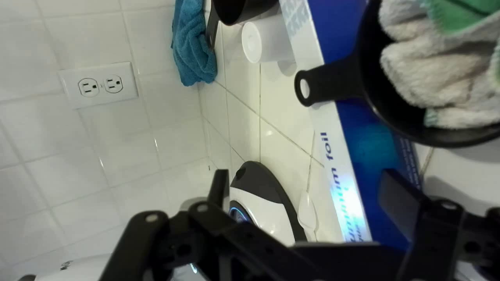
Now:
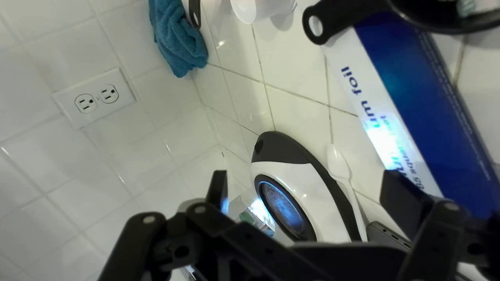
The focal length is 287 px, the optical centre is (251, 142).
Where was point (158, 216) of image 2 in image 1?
on the gripper
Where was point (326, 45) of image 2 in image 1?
[312, 107]
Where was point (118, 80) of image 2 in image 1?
[126, 74]
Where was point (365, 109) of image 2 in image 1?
[334, 176]
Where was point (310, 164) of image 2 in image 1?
[282, 205]
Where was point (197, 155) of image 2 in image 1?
[183, 163]
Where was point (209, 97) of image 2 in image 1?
[209, 111]
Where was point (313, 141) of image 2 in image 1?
[291, 184]
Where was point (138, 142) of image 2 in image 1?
[130, 136]
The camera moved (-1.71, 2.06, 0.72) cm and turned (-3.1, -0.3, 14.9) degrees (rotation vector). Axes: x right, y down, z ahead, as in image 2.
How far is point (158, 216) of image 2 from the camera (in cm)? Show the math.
In image 1: it moves with the camera, so can't triangulate
Depth: about 10.9 cm
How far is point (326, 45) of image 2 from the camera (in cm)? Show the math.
In image 1: (312, 107)
Lens distortion: small
With the camera's turn undone = (312, 107) rotated by (3.1, 0.3, -14.9) degrees = (301, 76)
Parallax in y = 76 - 45 = 31 px
Pixels from centre = 76 - 142 = -66 px
Depth = (focal length * move down - pixels from centre * move ahead) / parallax = (287 * 2.06 - (-66) * 0.72) / 31 = (591.22 - (-47.52)) / 31 = 638.74 / 31 = 20.6 cm
